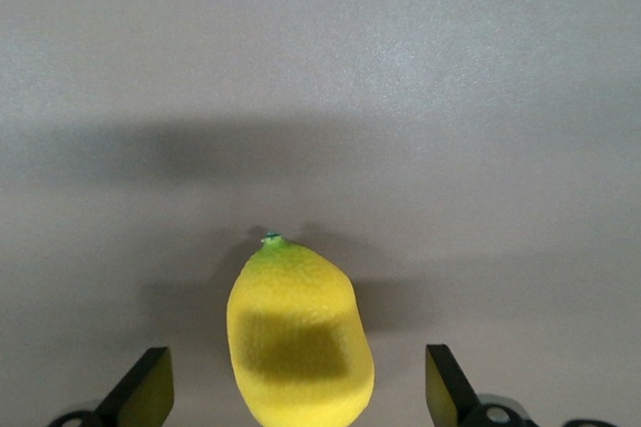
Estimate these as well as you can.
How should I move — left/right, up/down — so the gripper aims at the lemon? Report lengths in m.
right: 0.001 metres, down: 0.004 metres
